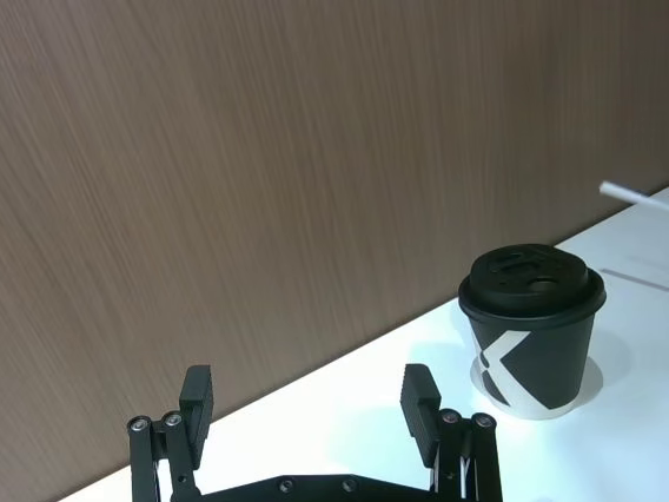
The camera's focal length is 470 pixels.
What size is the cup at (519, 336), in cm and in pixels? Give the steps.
True size ≈ 12.4 cm
Opposite edges: (499, 408), (546, 245)
Size in pixels = √((546 - 499)² + (408 - 245)²) = 170 px
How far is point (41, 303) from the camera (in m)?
0.34
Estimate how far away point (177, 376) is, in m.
0.40
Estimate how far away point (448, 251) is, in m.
0.49
